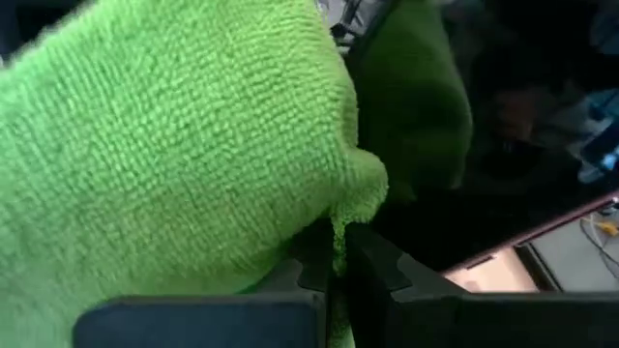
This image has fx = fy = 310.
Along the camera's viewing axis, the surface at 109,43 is 7.8 centimeters out.
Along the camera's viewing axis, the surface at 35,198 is 7.5 centimeters out.
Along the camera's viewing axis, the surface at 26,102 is 7.4 centimeters out.
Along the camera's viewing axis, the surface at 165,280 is 8.8 centimeters out.
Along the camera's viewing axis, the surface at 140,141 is 7.8 centimeters out.
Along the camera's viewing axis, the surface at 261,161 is 8.2 centimeters out.
